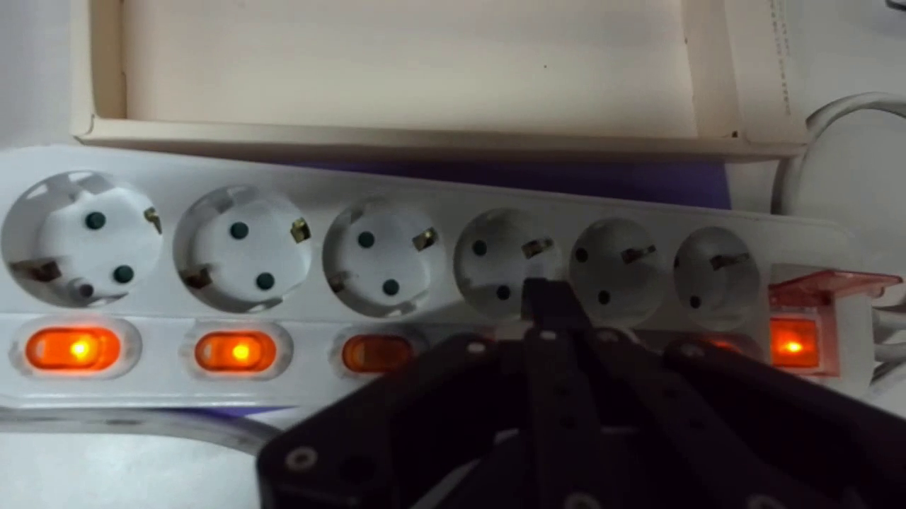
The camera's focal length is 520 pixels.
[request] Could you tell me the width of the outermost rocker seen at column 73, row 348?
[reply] 14 millimetres.
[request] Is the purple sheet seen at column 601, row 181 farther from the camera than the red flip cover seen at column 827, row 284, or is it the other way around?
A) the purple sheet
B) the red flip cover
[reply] A
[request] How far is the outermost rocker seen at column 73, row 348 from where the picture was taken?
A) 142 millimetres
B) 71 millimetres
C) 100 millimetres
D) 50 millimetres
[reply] A
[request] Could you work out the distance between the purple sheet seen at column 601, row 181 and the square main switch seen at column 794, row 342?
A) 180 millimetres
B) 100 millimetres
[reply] B
